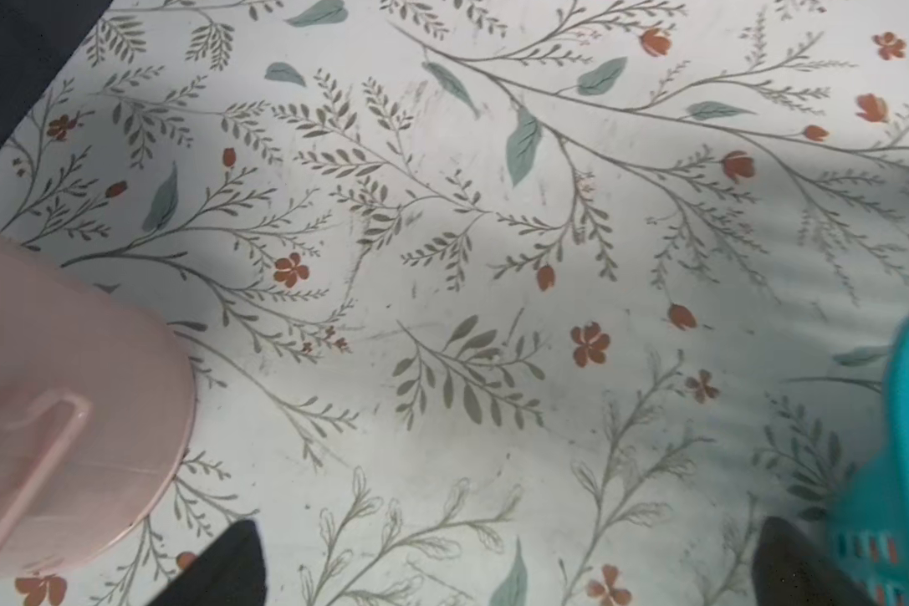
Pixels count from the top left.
What is the lateral distance, with direction, from the gripper tips to the pink marker bucket at (34, 352)? Reply in plain English.
Answer: It comes to 11.9 centimetres left.
With 2.4 centimetres more along my pointing direction, would I still be short of the pink marker bucket at (34, 352)?
Answer: yes
